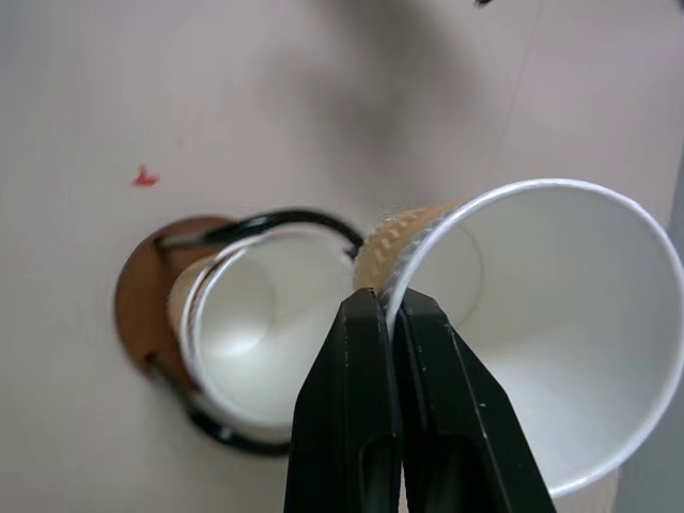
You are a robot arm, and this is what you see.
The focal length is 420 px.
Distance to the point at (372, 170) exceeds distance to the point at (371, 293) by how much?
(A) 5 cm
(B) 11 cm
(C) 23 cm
C
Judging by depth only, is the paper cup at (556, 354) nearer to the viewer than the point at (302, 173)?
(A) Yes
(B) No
A
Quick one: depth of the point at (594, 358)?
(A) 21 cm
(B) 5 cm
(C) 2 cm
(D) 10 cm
D
